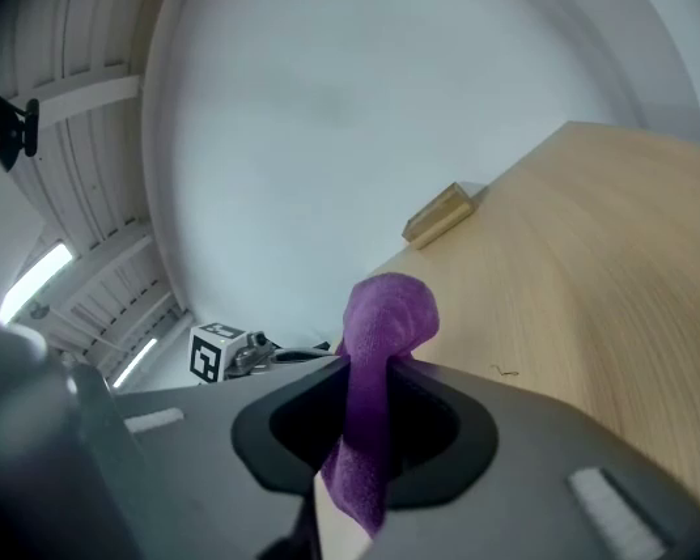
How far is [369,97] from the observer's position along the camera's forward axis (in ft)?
1.546

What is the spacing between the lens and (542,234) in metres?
0.229

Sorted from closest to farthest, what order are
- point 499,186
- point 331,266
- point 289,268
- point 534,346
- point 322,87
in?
point 534,346 → point 499,186 → point 322,87 → point 331,266 → point 289,268

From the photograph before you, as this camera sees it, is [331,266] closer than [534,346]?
No

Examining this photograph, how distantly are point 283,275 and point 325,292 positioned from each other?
1.007ft

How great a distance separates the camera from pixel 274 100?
56.7 centimetres

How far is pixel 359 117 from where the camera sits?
526 millimetres

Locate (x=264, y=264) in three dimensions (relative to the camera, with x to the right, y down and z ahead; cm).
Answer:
(-56.8, -9.4, 128.3)

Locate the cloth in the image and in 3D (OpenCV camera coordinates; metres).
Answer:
(381, 326), at (0.016, 0.024, 0.102)

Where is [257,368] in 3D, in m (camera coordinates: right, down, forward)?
(-0.111, 0.105, 0.220)

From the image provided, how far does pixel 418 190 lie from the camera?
0.618 metres

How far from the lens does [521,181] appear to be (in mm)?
353

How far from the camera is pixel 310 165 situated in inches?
27.92

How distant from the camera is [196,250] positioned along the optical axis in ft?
5.276

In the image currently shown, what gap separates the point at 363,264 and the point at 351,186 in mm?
379

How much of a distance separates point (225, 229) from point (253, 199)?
0.433m

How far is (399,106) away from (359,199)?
1.189 ft
